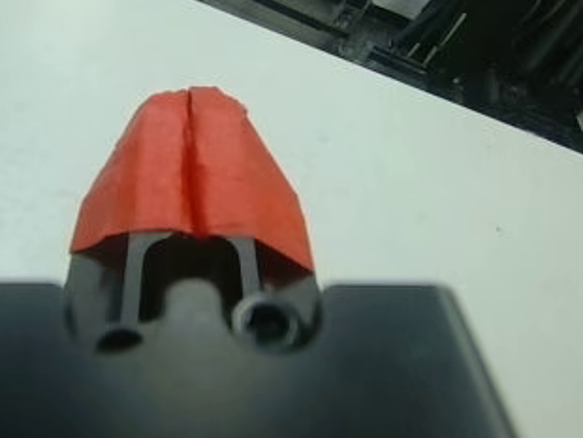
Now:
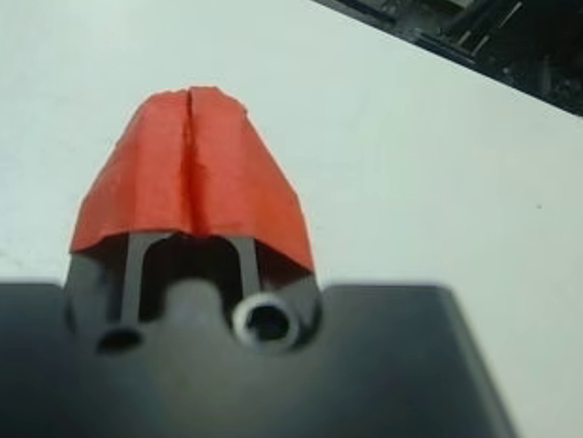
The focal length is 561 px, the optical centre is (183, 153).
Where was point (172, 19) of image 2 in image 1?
[128, 57]
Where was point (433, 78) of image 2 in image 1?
[389, 101]
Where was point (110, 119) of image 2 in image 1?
[67, 169]
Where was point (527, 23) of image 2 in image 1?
[473, 34]
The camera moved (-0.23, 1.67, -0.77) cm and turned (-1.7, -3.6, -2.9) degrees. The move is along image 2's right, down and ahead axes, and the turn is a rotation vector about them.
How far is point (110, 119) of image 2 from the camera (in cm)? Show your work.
In image 1: (67, 169)
Lens distortion: small
Corrected for the turn = (67, 169) rotated by (1.7, 3.6, 2.9) degrees = (103, 147)
Parallax in y = 147 - 119 = 28 px
Pixels from centre = 147 - 153 = -6 px
Depth = (focal length × move down - pixels from centre × move ahead) / parallax = (561 × 1.67 - (-6) × (-0.77)) / 28 = (936.87 - 4.62) / 28 = 932.25 / 28 = 33.3 cm
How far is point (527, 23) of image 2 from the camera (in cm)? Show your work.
In image 1: (473, 34)
Lens distortion: small
Corrected for the turn = (473, 34) rotated by (1.7, 3.6, 2.9) degrees = (528, 28)
Parallax in y = 28 - 23 = 5 px, too small to triangulate
Depth ≈ 165.9 cm
